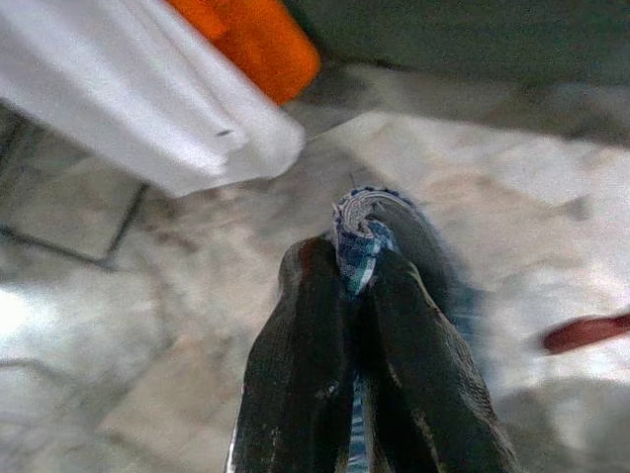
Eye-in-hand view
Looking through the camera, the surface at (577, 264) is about 70 centimetres away.
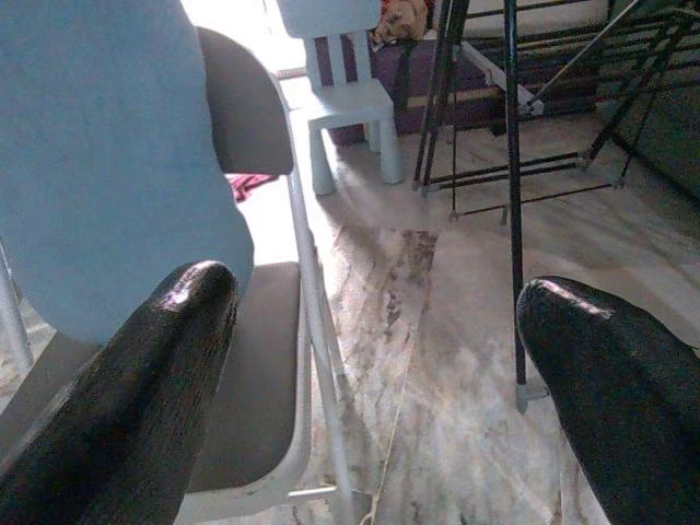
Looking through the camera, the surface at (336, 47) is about 140 centimetres away.
